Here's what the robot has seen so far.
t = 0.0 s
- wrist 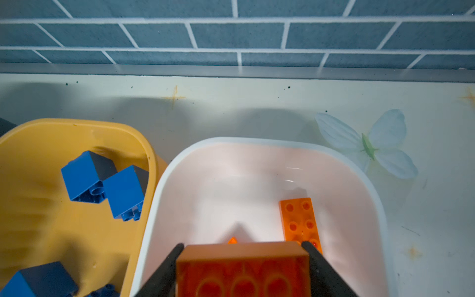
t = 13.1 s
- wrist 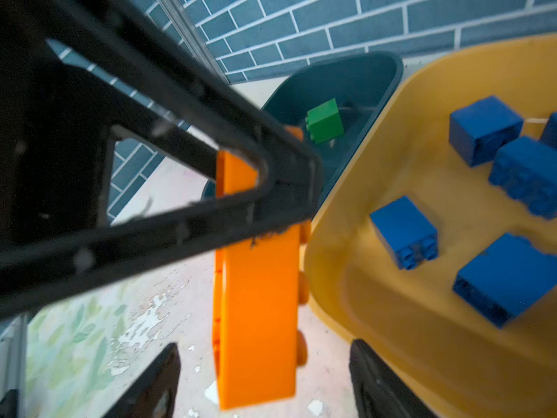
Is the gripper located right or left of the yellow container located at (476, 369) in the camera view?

left

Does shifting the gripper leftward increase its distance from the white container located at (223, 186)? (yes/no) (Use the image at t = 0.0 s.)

No

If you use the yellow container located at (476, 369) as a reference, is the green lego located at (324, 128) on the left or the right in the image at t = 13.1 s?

left

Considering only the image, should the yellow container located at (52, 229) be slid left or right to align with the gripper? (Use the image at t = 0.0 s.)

right

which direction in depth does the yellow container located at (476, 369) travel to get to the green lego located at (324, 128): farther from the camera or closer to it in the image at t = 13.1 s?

farther

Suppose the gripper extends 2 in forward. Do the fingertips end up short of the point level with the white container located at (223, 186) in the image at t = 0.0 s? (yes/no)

Yes

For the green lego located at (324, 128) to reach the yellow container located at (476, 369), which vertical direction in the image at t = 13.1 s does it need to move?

down

